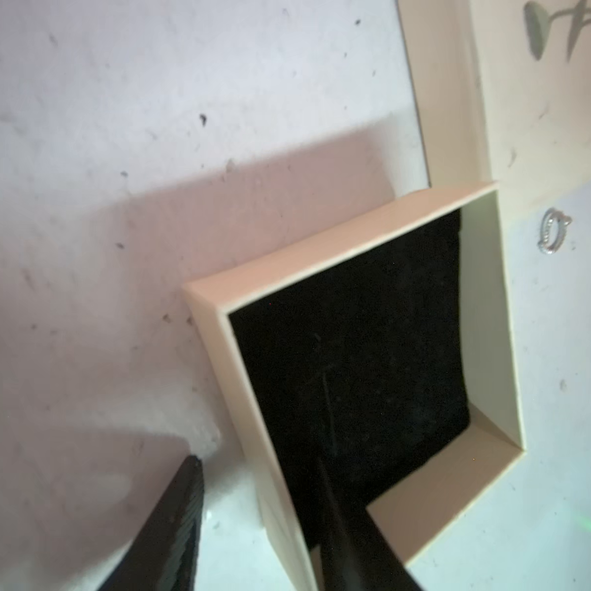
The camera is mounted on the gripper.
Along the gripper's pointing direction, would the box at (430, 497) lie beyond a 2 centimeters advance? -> no
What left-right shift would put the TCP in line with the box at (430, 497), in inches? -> right: 2 inches
